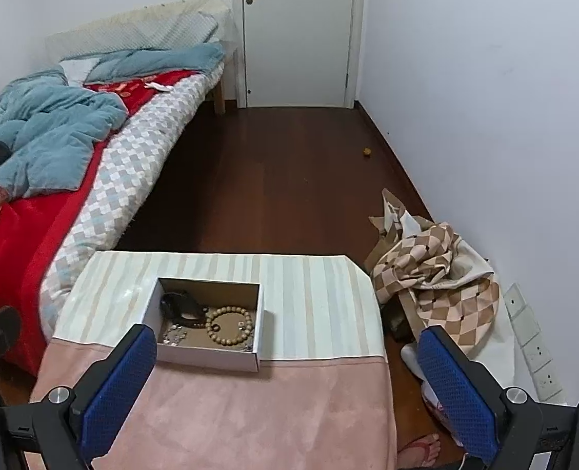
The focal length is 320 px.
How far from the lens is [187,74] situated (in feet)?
4.940

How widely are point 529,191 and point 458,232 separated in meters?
0.417

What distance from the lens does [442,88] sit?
1063 mm

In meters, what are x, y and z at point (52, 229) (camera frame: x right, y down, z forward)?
(-0.537, -0.014, 0.569)

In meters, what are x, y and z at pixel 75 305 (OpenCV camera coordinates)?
(-0.414, 0.135, 0.499)

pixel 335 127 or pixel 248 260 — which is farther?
pixel 335 127

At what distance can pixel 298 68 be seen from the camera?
2149 mm

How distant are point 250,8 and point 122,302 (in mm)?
2138

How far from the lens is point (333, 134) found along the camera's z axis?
201.7 cm

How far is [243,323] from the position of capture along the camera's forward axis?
0.500m

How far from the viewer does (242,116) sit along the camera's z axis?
221.5cm

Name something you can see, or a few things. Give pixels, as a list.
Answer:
- bracelet (230, 327)

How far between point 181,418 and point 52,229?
0.509 metres

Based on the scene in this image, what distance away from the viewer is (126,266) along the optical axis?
579 millimetres

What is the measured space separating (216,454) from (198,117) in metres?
2.301

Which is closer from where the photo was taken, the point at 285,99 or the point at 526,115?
the point at 526,115

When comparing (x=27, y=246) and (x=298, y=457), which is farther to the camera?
(x=27, y=246)

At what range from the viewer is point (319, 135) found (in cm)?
200.1
